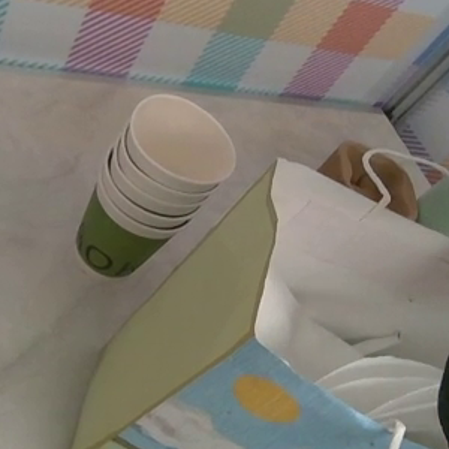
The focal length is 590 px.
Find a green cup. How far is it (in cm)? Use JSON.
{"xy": [115, 244], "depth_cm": 48.7}
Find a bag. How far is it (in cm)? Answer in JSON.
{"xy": [199, 427], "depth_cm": 29.3}
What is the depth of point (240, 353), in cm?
24.5
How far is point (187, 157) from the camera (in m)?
0.475
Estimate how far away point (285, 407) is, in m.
0.253
